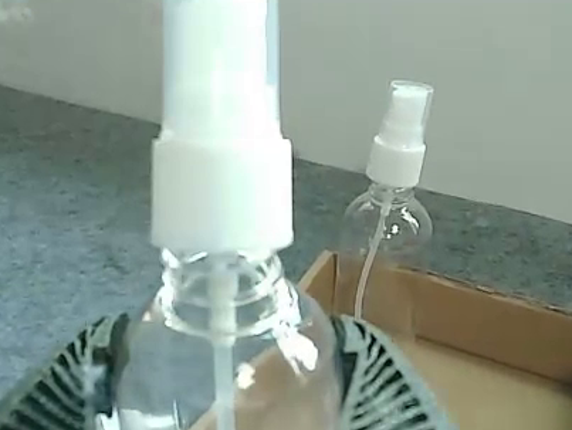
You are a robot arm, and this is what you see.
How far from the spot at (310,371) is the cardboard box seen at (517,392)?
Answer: 25.1 centimeters
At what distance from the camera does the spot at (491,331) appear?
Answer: 33.2 centimeters
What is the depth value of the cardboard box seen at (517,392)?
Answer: 32.1 centimeters
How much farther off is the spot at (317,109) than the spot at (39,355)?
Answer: 17.8 centimeters
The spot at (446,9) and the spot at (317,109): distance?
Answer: 12.5 centimeters
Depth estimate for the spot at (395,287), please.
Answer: 30.2 centimeters
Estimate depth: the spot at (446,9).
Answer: 43.1 centimeters
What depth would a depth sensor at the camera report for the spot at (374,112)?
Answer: 48.9 centimeters
